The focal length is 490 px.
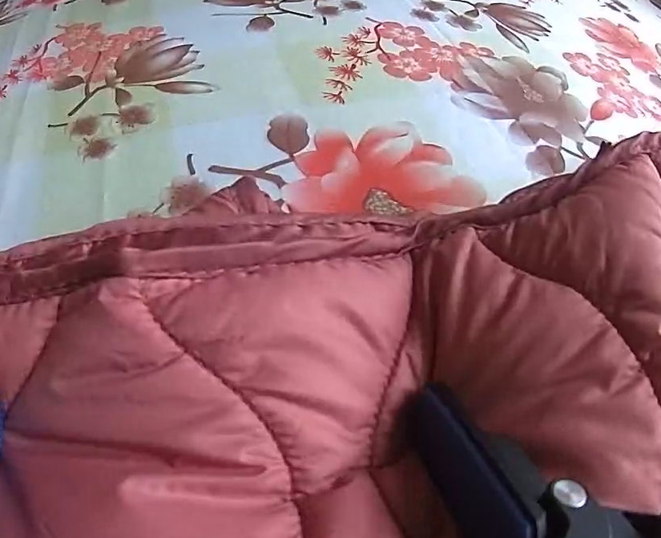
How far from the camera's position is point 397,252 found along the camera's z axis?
0.123 m

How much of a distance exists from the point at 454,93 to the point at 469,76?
2.2 centimetres

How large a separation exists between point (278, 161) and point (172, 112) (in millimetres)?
55

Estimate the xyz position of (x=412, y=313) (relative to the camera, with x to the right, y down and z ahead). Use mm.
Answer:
(20, 10, 117)

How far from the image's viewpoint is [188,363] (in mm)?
91

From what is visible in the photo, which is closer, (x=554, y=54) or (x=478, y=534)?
(x=478, y=534)

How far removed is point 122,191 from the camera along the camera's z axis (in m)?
0.168

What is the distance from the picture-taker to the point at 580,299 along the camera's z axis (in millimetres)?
110

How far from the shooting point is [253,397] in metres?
0.091

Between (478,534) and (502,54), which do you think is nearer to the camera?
(478,534)

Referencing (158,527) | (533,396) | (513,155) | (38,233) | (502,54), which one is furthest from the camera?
(502,54)

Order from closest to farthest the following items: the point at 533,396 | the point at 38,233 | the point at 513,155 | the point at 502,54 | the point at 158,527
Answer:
the point at 158,527 < the point at 533,396 < the point at 38,233 < the point at 513,155 < the point at 502,54

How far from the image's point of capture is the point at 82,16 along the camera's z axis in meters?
0.248

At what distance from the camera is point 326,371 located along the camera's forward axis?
0.326ft

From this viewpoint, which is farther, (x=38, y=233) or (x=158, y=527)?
(x=38, y=233)

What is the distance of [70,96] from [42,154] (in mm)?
41

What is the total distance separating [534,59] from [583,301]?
0.668ft

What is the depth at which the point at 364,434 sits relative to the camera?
99mm

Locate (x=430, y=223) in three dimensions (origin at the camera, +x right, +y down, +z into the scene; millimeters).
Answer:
(26, -12, 128)

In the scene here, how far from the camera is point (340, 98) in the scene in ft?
0.691

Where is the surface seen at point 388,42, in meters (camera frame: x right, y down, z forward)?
(0.036, -0.118, 0.244)

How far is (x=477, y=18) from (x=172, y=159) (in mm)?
219

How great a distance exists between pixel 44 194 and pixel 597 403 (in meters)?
0.190
